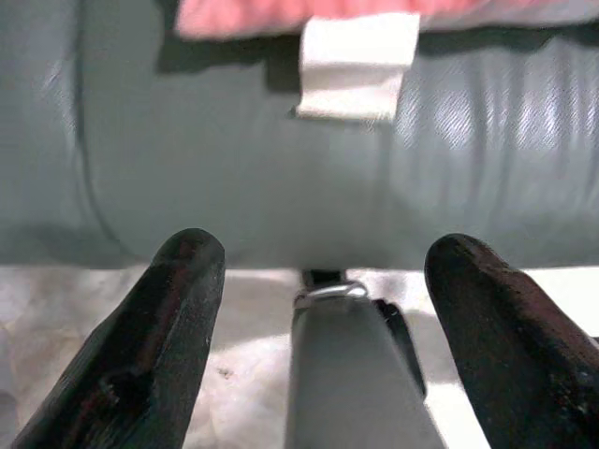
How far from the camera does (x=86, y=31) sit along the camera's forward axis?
0.21m

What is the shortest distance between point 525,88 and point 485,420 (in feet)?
0.58

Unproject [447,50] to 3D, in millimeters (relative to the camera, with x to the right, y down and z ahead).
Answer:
(75, -90, 196)

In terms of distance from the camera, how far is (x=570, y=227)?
0.21 m

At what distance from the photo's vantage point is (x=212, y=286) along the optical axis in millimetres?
92

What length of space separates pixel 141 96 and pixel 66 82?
0.143 ft

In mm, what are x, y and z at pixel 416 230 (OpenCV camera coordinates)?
(63, 4, 213)

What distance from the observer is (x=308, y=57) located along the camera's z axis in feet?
0.53

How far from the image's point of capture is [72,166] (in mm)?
208

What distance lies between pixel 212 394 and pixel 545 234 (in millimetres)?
616

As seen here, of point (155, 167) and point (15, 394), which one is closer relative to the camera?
point (155, 167)

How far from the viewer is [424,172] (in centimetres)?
19.8

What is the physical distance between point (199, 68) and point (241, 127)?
0.127ft

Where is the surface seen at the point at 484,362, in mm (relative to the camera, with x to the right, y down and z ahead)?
(36, 27, 74)

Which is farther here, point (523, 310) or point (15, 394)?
point (15, 394)

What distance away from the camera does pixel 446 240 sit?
97mm

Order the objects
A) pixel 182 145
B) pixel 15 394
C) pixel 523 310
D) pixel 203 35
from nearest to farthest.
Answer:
pixel 523 310
pixel 203 35
pixel 182 145
pixel 15 394

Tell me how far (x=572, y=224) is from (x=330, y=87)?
15.4 centimetres

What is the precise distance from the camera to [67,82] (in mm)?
206

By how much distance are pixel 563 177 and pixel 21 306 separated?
0.82 metres

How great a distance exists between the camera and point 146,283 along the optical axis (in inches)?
2.85

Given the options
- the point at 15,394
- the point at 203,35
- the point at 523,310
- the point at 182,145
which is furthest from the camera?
the point at 15,394
